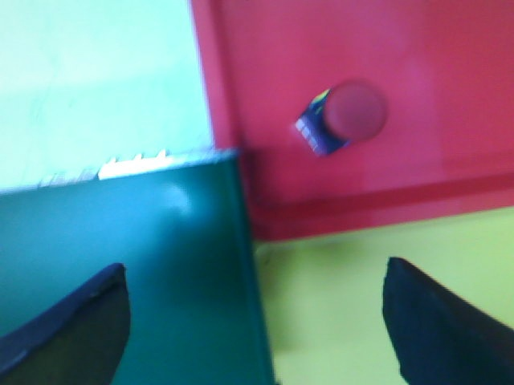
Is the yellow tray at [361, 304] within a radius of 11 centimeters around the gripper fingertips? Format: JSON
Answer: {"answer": false}
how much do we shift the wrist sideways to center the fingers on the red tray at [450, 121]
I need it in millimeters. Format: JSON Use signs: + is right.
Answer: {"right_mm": 155}
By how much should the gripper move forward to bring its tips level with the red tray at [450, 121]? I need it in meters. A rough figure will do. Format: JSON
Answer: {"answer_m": 0.23}
